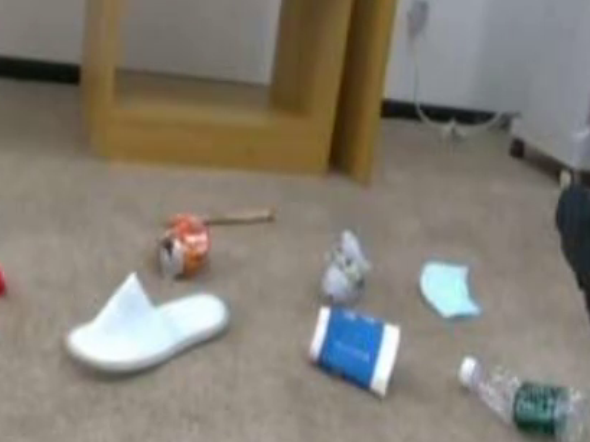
**Question:** I want to know how far the surface at (434, 58) is from the surface at (584, 101).
A: 0.95 m
B: 0.57 m
**Answer:** B

**Question:** I want to know how far the surface at (251, 133) is from the surface at (358, 265).
A: 2.29 m
B: 1.12 m
C: 4.67 m
D: 0.55 m
**Answer:** D

**Question:** I want to know how far the surface at (570, 59) is from the surface at (87, 74).
A: 1.44 m
B: 0.72 m
**Answer:** A

**Question:** The surface at (251, 133): less than 1 m from camera?
A: No
B: Yes
**Answer:** A

**Question:** The surface at (570, 59) is how far from the camera?
A: 4.44 m
B: 2.19 m
**Answer:** B

**Question:** From this vantage point, how far off is the surface at (584, 101)?
A: 3.52 m
B: 2.14 m
**Answer:** B

**Question:** Range to the surface at (231, 135)?
A: 5.64 m
B: 1.66 m
C: 2.49 m
D: 3.75 m
**Answer:** B

**Question:** Which of the surface at (87, 74) and the surface at (358, 265) is the camera farther from?
A: the surface at (358, 265)
B: the surface at (87, 74)
**Answer:** B

